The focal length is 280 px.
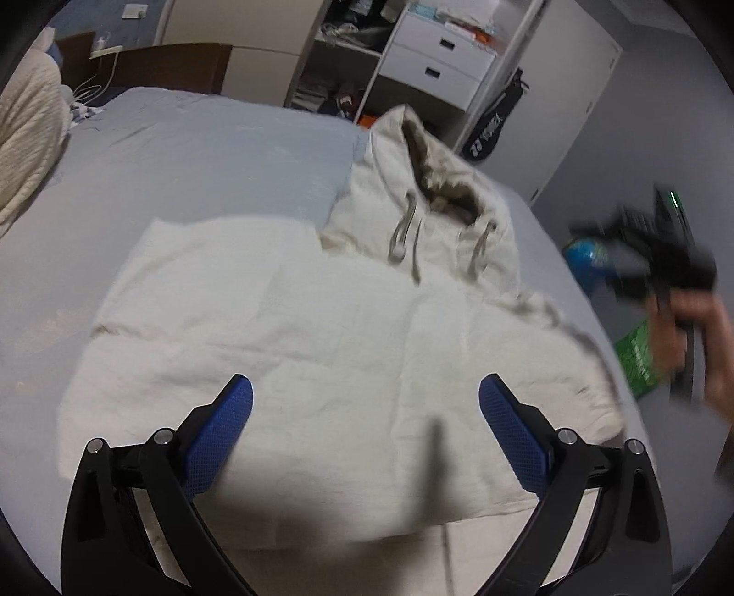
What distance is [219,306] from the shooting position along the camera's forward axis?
0.592ft

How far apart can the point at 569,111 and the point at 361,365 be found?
2452 millimetres

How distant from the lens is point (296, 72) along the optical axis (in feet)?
3.30

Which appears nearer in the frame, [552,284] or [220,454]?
[220,454]

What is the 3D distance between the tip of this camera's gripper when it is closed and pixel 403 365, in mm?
90

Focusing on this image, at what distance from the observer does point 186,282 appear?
17.9cm

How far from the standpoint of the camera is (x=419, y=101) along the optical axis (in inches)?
58.52

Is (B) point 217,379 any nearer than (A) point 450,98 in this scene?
Yes

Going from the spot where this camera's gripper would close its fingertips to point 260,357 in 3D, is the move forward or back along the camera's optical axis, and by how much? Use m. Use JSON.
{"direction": "forward", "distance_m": 0.042}

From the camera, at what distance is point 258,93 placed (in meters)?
1.04

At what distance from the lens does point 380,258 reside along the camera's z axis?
10.96 inches

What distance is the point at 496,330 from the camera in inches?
10.82

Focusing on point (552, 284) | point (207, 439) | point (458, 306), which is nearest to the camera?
point (207, 439)

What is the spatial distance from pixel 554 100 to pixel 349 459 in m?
2.39

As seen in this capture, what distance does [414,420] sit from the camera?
0.19 m

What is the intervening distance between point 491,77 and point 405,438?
1.58m

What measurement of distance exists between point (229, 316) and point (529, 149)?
228.8 cm

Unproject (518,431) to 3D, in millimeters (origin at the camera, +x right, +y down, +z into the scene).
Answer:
(49, 42, 76)

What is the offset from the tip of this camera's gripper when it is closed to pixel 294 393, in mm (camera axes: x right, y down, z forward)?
(-46, 22, 37)

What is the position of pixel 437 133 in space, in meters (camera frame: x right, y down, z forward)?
(0.446, -1.084, 1.532)

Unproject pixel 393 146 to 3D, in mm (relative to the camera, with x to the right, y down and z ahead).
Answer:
(32, -196, 314)

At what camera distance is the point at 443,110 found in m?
1.46

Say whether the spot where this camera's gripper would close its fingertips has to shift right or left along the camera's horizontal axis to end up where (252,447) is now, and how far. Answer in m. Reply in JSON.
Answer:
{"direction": "left", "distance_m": 0.063}

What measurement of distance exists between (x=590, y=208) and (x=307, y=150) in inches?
76.87

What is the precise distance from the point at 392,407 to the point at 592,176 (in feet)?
7.39

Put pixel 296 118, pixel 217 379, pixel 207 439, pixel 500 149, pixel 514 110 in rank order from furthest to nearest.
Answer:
pixel 500 149
pixel 514 110
pixel 296 118
pixel 217 379
pixel 207 439

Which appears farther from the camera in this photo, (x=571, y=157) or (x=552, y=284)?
(x=571, y=157)
